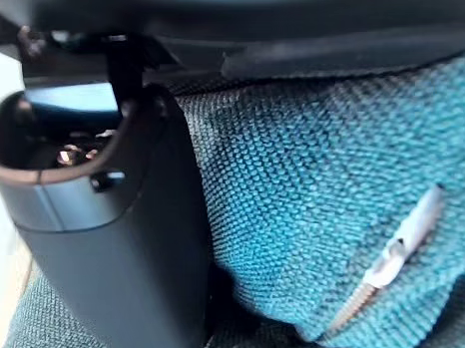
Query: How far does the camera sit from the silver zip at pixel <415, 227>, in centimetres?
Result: 5.9 centimetres
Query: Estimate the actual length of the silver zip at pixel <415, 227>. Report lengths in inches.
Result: 1.5 inches
